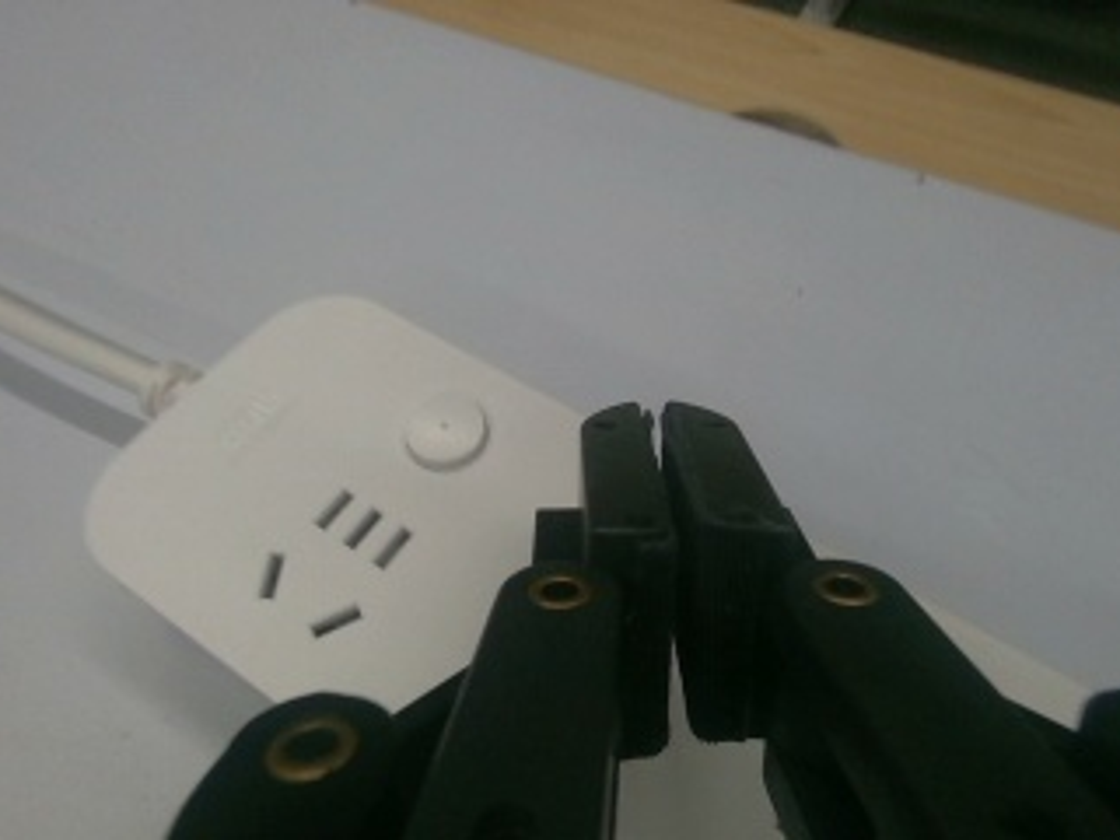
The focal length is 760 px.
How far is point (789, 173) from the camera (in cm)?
22.2
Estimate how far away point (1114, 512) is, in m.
0.167
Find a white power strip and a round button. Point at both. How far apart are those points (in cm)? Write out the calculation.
White power strip: at (309, 516), depth ≈ 12.6 cm
Round button: at (449, 421), depth ≈ 13.5 cm
Offset in the image plane ≈ 2.7 cm
Depth offset = 13.5 - 12.6 = 0.9 cm
Distance = sqrt(offset in the image plane^2 + depth offset^2) = sqrt(2.7^2 + 0.9^2) = 2.8 cm
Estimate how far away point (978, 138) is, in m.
0.260
